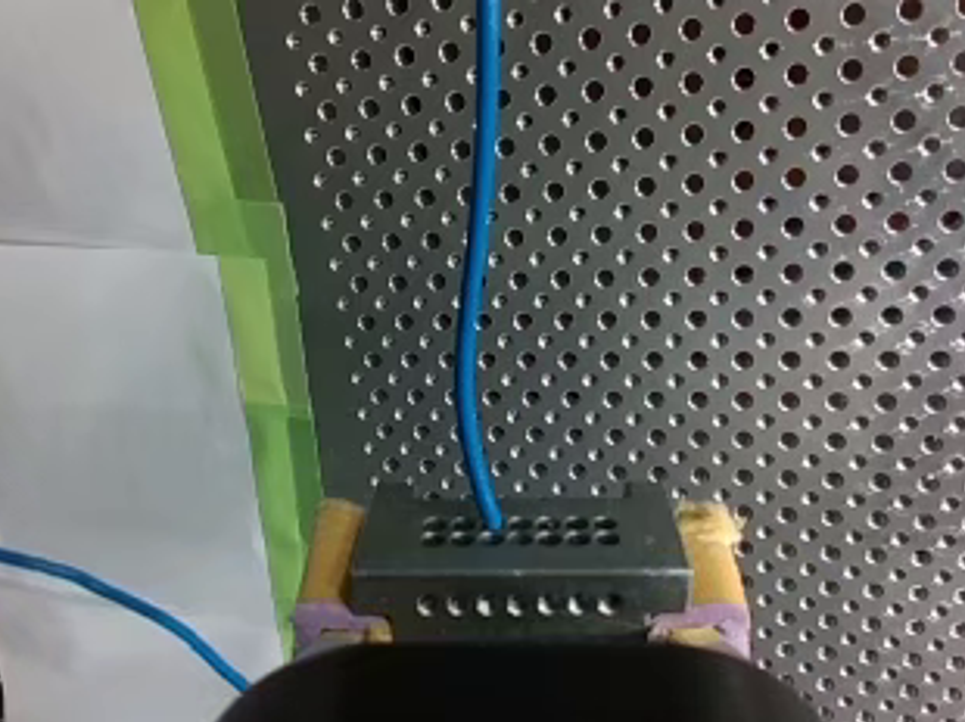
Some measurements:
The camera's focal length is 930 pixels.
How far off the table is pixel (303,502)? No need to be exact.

0 centimetres

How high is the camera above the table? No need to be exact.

40 centimetres

